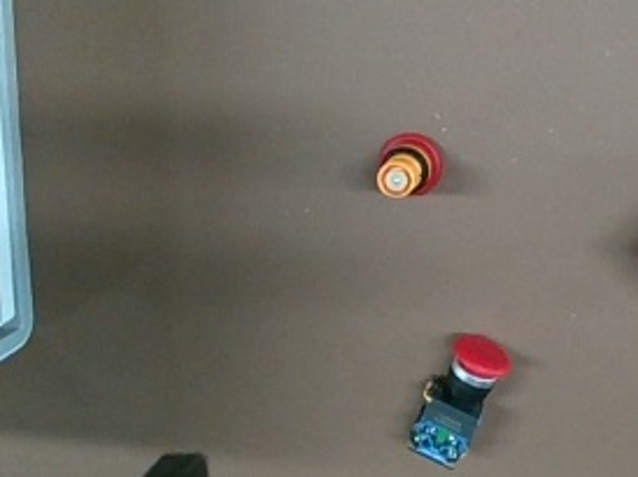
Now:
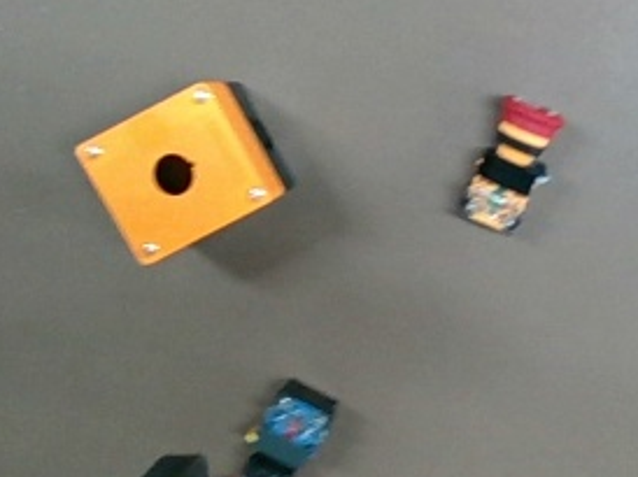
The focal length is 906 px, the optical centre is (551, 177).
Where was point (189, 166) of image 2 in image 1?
out of view
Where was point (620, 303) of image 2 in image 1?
out of view
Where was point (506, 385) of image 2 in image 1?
out of view
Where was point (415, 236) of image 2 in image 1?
out of view
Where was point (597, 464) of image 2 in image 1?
out of view
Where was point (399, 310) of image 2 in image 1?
out of view
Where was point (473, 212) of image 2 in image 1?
out of view
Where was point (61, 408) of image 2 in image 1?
out of view
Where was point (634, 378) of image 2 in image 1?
out of view
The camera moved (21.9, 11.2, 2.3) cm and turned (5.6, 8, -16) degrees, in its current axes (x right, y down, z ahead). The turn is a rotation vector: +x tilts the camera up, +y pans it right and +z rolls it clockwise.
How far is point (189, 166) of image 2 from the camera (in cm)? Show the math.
Match in image 1: out of view, so can't triangulate
Depth: about 47.7 cm
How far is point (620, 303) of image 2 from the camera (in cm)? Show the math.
Match in image 1: out of view, so can't triangulate
Depth: about 55.6 cm
